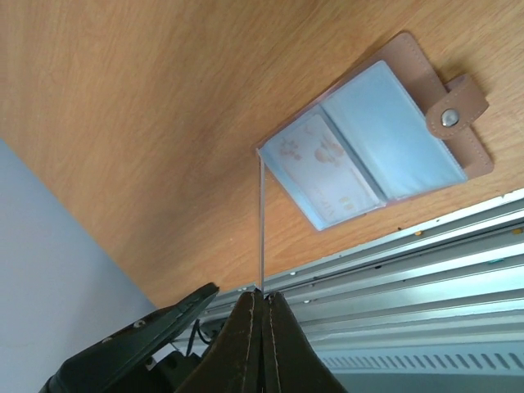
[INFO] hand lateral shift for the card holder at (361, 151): right 3 inches
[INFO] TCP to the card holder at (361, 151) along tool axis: 6 inches
